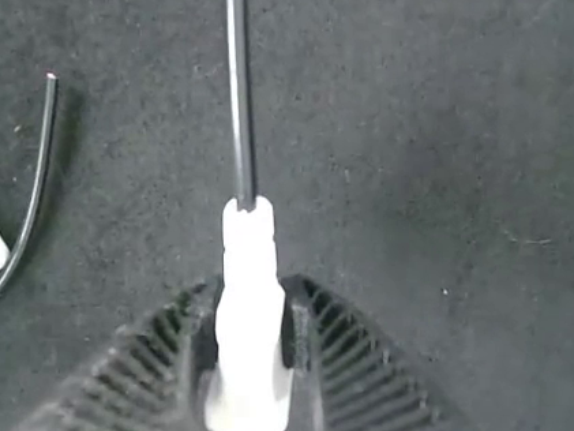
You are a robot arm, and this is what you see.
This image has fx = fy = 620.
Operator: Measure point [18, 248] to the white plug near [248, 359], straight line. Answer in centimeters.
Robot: 8.7
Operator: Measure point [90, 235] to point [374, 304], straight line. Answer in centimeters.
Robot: 8.2
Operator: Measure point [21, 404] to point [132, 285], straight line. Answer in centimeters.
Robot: 4.7
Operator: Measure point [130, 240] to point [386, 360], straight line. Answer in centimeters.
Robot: 9.6
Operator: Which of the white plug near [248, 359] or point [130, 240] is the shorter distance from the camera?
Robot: white plug near [248, 359]
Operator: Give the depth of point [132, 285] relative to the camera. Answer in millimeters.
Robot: 175
